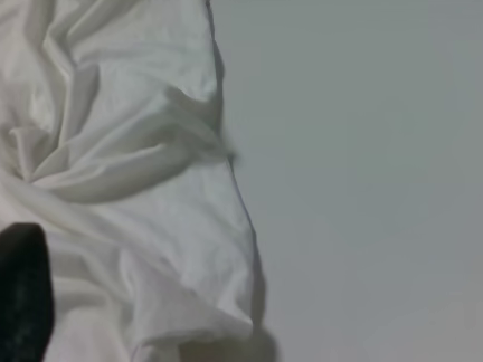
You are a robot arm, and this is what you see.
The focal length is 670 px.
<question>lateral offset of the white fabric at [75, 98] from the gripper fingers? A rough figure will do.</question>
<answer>0.15 metres to the left, approximately.</answer>
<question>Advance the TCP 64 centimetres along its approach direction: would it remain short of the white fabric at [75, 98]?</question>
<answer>No</answer>
